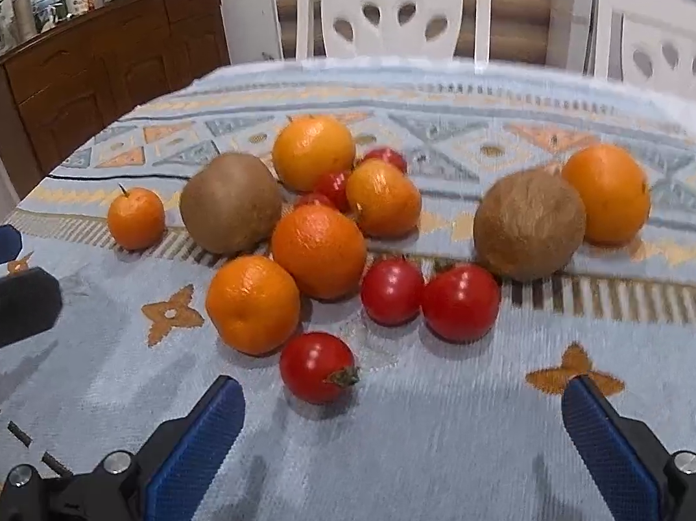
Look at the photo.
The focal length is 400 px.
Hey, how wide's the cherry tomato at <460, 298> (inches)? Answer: 1.3 inches
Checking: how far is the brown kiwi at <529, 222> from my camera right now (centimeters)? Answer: 17.3 centimeters
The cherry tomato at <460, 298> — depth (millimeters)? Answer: 159 millimeters
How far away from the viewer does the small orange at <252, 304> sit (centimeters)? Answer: 15.3 centimeters
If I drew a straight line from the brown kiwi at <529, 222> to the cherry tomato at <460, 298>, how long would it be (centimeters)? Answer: 4.9 centimeters
